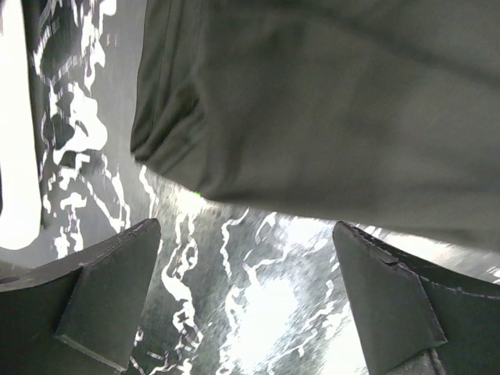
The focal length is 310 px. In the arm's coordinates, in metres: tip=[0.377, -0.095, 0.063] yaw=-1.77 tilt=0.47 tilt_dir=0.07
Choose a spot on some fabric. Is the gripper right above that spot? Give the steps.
Fabric: pixel (349, 111)
Spot straight below the gripper: (259, 187)
Offset right in the image: about 0.049 m
Offset up in the image: about 0.051 m
Image right, in the arm's axes = (cos(yaw), sin(yaw)) = (cos(-1.77), sin(-1.77)) = (-0.198, -0.980)
Image up, in the arm's axes = (-sin(yaw), cos(yaw)) = (0.980, -0.198)
Move = offset right * image right + offset up * image up = 0.049 * (-0.198, -0.980) + 0.051 * (0.980, -0.198) = (0.040, -0.058) m
New position = tip + move = (0.377, -0.095) + (0.040, -0.058) = (0.417, -0.153) m
Length of the move = sqrt(0.040^2 + (-0.058)^2) = 0.070 m
Lined up (within 0.02 m)? 0.070 >= 0.02, so no
